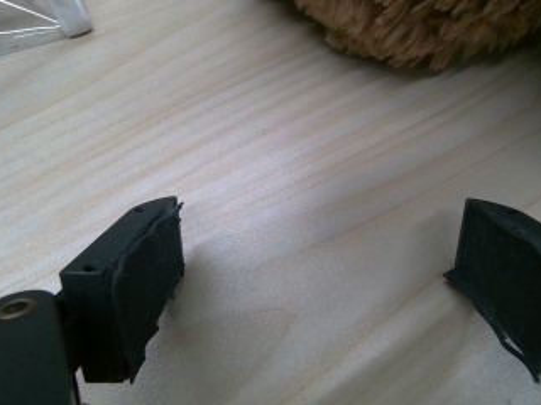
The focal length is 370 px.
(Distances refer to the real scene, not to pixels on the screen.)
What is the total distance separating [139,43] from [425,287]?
0.463 feet

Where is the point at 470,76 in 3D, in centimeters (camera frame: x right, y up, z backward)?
(7.6, 4.8, -13.5)

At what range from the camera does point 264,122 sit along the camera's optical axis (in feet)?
0.42

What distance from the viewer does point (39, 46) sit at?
0.15 meters

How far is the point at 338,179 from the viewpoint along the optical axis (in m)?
0.12

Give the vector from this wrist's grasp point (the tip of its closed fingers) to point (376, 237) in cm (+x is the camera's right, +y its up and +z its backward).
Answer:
(1.6, -0.3, 0.6)

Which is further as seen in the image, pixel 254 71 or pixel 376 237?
pixel 254 71

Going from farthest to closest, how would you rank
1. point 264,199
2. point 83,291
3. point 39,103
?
1. point 39,103
2. point 264,199
3. point 83,291

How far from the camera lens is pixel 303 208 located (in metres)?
0.11

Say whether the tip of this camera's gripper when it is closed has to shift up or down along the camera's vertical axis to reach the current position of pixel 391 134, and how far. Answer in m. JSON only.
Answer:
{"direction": "up", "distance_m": 0.031}

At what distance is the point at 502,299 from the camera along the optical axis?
2.84 inches

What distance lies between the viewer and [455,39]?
0.407ft

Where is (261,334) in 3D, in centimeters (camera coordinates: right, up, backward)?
(-0.2, -3.4, -9.5)

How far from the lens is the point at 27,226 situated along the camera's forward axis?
114 mm

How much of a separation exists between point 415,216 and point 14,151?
13.4cm

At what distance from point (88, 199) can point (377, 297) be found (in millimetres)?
92

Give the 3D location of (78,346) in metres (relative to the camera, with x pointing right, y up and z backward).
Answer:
(-0.033, -0.025, -0.064)

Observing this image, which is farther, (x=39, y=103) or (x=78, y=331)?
(x=39, y=103)

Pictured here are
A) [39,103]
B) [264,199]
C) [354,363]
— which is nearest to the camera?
[354,363]

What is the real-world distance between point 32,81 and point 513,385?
0.18 m

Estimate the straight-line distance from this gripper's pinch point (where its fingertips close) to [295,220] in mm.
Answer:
8

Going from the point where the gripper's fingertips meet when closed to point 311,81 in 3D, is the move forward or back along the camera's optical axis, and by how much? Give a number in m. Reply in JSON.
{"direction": "forward", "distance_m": 0.025}

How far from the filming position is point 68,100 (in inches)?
5.45

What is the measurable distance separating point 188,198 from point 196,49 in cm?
6.9

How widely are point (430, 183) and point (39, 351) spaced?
4.21 inches

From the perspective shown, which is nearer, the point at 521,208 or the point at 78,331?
the point at 78,331

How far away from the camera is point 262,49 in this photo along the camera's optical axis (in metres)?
0.15
